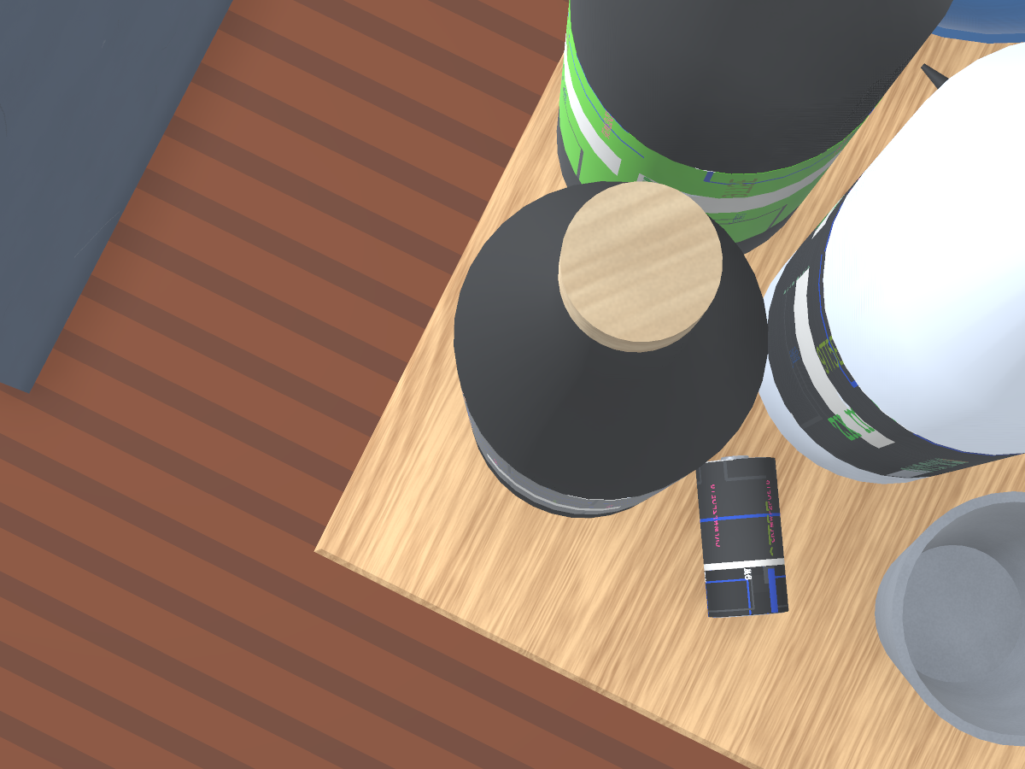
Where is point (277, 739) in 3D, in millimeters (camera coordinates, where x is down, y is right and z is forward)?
(232, -154, 1330)

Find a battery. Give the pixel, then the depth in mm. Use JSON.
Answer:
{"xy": [741, 537], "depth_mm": 645}

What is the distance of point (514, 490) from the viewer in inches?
25.06

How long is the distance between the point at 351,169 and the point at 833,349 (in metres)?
0.873

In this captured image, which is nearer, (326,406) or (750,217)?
(750,217)

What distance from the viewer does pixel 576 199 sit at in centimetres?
47.9

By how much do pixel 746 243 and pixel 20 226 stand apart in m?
0.628

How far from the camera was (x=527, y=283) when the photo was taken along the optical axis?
45.3cm

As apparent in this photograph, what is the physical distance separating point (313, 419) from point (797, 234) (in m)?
0.711

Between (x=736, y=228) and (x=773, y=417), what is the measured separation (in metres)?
0.084

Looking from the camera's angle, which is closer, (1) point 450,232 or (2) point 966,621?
(2) point 966,621

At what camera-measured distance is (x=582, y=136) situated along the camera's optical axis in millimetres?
586

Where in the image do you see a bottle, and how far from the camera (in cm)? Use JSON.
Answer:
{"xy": [607, 345], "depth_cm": 38.9}

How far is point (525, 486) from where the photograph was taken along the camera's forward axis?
1.869 ft

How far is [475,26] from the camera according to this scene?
1.376 meters

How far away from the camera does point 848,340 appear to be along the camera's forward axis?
1.651 ft

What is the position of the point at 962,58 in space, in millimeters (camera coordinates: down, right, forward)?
(-110, 152, 686)

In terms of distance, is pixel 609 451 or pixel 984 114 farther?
pixel 609 451

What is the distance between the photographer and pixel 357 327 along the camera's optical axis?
135.6 cm
